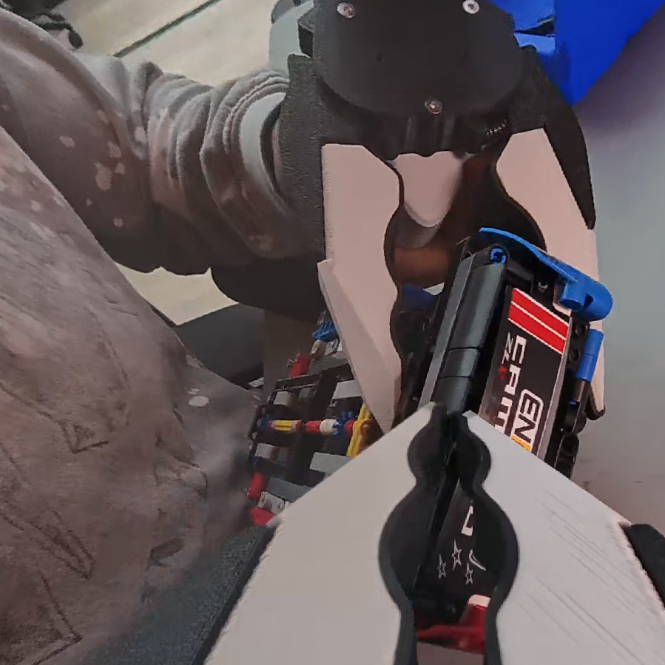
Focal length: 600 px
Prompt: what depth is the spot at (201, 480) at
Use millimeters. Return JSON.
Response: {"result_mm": 319}

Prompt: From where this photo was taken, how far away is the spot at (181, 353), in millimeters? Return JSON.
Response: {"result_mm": 385}

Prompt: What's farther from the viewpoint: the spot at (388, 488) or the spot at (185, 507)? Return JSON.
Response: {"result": "spot at (185, 507)"}

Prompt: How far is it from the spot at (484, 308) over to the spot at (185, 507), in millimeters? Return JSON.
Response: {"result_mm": 205}

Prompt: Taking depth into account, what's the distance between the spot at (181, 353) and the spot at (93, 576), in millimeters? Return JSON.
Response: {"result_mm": 158}

